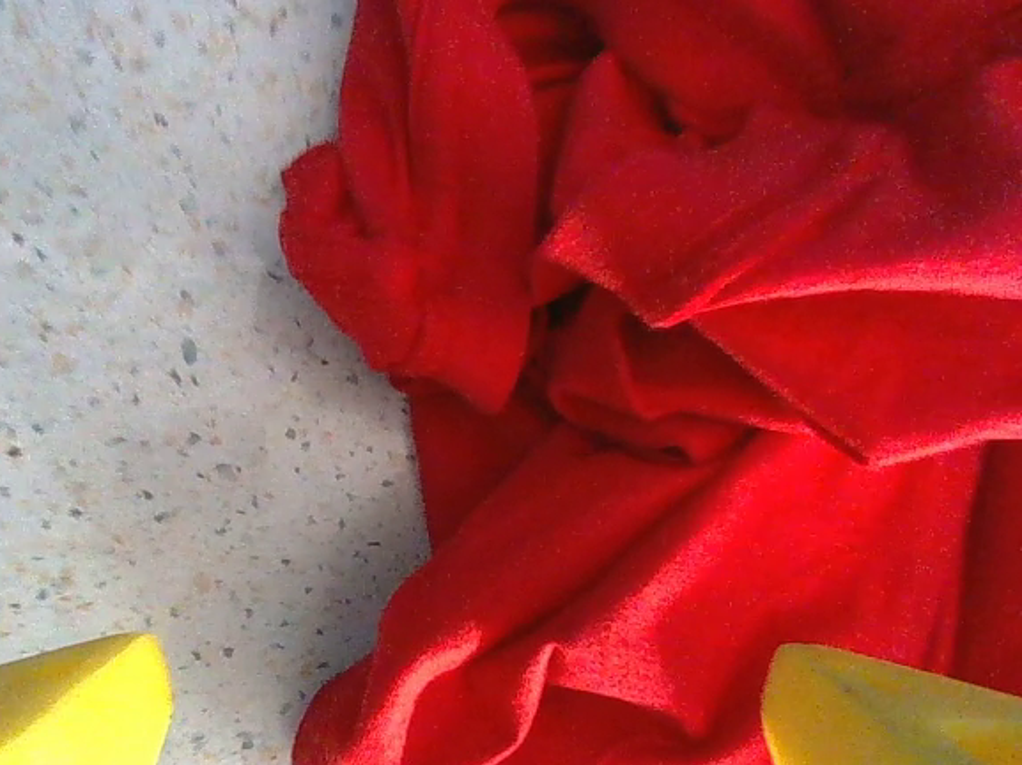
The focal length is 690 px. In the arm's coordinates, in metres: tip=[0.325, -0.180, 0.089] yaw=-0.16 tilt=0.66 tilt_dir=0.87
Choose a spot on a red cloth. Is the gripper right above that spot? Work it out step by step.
Red cloth: at (677, 257)
Going straight down, the gripper lands at: (394, 627)
Offset right in the picture ≈ 0.033 m
Offset up in the picture ≈ 0.061 m
Picture right, in the arm's axes = (cos(yaw), sin(yaw)) = (cos(-0.16), sin(-0.16)) = (0.987, -0.159)
Picture up, in the arm's axes = (-sin(yaw), cos(yaw)) = (0.159, 0.987)
Move = offset right * picture right + offset up * picture up = 0.033 * (0.987, -0.159) + 0.061 * (0.159, 0.987) = (0.042, 0.055) m
New position = tip + move = (0.325, -0.180) + (0.042, 0.055) = (0.367, -0.125) m
Length of the move = sqrt(0.042^2 + 0.055^2) = 0.069 m
Lined up (within 0.02 m)? 0.069 >= 0.02, so no
